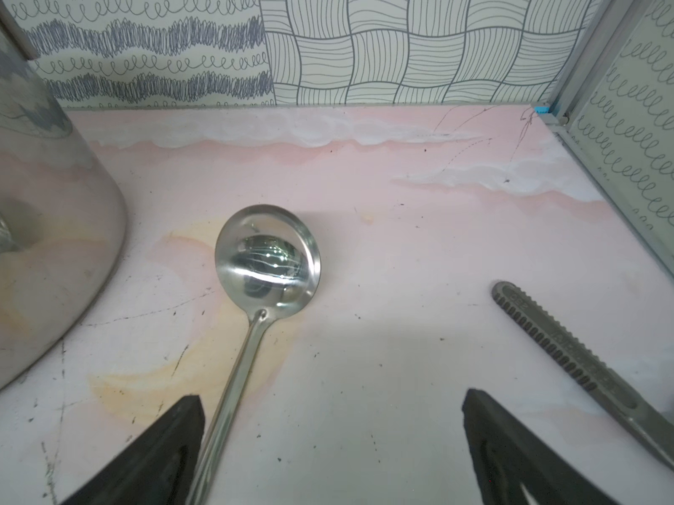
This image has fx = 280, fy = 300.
From the camera's viewpoint, the closer of pixel (263, 379) and pixel (136, 58) is pixel (263, 379).
Pixel (113, 429) lies at roughly 158 millimetres from the camera.
The nearer to the camera, of pixel (306, 153) and pixel (243, 339), is pixel (243, 339).
In camera coordinates, pixel (516, 227) has a depth of 244 millimetres.
The camera sees pixel (506, 209) at a depth of 257 millimetres.
A string stretched from pixel (506, 209) to pixel (243, 339) would measure 242 millimetres.
